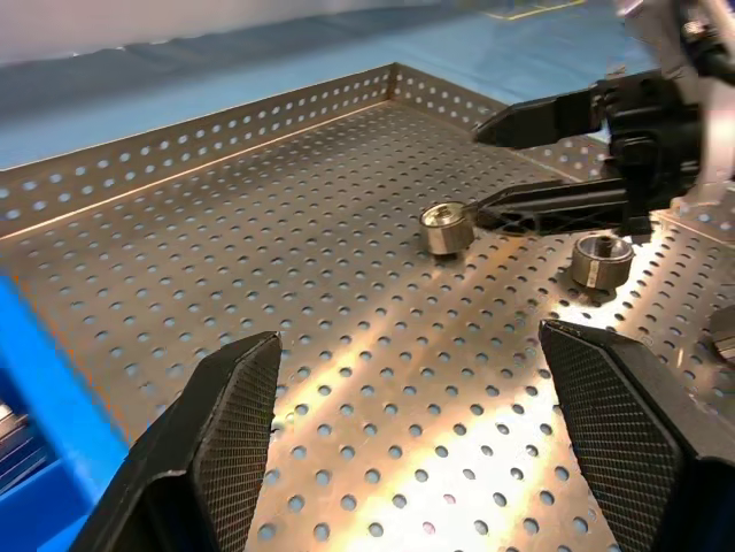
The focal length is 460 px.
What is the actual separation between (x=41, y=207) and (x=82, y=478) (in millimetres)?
231

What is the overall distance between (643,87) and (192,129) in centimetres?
29.5

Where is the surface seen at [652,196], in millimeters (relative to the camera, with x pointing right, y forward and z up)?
(142, 221, 42)

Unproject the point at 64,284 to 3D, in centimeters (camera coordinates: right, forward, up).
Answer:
(-17.7, 26.3, -0.3)

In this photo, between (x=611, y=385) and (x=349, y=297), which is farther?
(x=349, y=297)

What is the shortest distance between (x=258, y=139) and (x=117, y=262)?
17.1cm

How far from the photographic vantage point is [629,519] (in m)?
0.070

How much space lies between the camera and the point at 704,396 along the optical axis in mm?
244

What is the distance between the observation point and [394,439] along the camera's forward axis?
21.2 centimetres

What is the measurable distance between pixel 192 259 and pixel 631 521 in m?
0.273

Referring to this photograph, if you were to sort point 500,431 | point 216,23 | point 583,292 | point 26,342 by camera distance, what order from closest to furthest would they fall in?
point 26,342 < point 500,431 < point 583,292 < point 216,23

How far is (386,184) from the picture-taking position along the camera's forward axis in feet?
1.230

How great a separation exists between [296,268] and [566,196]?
0.165m

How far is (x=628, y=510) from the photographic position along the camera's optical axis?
0.231 ft

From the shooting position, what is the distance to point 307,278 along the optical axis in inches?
11.31

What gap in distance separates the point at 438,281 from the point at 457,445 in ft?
0.370

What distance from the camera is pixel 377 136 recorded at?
1.433ft

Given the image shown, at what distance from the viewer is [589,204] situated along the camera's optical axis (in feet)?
0.769

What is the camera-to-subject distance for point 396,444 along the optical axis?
8.29 inches

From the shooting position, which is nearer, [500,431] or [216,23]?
[500,431]

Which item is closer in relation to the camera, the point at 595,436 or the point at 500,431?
the point at 595,436

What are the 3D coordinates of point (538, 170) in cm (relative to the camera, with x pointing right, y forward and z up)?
(15.8, 41.5, 10.1)

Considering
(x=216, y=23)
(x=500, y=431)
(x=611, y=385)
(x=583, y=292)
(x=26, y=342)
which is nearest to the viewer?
(x=611, y=385)
